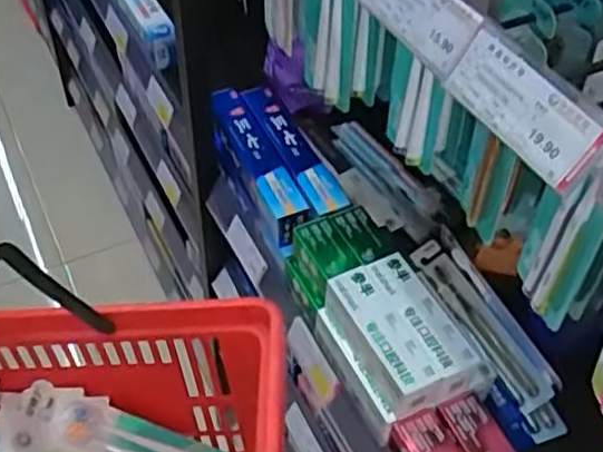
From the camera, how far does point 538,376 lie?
0.784m

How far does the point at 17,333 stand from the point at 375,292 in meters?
0.345

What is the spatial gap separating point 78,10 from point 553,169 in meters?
1.338

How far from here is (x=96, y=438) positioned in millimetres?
636

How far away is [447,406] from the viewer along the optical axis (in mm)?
731

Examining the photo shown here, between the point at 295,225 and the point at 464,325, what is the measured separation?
0.216m

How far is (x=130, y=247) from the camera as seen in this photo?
6.026ft

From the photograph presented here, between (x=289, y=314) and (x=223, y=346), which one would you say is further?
(x=289, y=314)

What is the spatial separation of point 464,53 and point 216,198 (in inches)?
23.51

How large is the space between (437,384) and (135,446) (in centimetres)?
28.6

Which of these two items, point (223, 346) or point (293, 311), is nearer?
point (223, 346)

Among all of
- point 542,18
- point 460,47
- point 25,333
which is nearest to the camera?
point 460,47

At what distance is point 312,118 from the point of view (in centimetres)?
106.5

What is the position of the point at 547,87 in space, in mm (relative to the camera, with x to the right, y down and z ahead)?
(127, -72, 379)

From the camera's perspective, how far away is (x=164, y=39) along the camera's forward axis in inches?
43.46

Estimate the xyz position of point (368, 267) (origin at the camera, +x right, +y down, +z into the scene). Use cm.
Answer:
(7.0, 4.4, 77.1)

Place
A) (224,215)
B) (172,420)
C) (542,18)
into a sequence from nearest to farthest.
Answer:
(542,18)
(172,420)
(224,215)

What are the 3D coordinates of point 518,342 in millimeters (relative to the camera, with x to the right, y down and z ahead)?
(238, 128, 808)

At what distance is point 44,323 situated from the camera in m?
0.628

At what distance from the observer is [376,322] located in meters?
0.729

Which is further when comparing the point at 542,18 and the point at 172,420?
the point at 172,420

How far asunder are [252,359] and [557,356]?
1.261ft

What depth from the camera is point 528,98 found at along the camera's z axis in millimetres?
386
